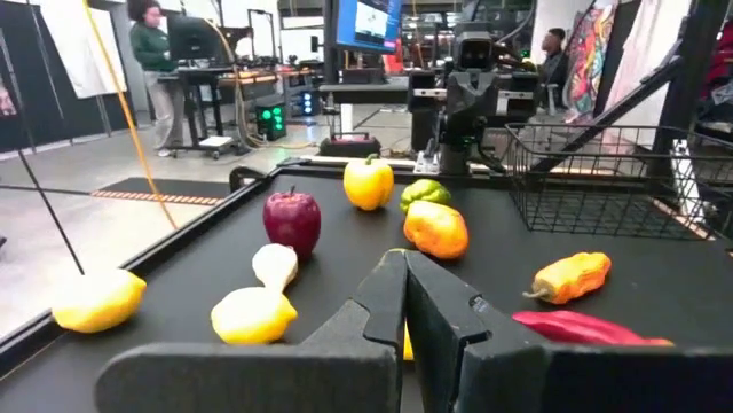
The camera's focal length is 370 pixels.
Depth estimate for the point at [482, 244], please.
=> 527 millimeters or so.
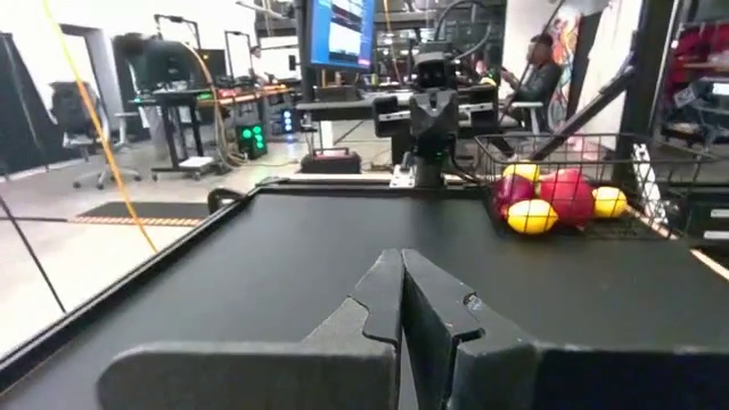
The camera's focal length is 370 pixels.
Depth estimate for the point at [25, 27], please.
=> 4113 millimeters or so.
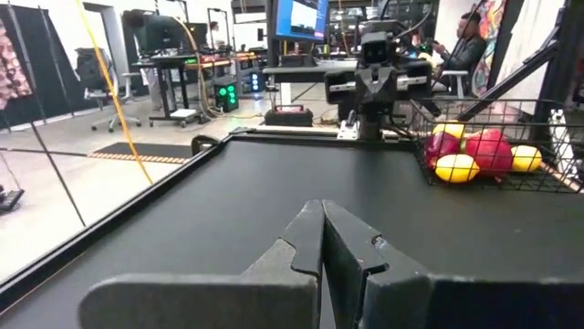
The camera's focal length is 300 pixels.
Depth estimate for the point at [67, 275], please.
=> 342 millimeters or so.
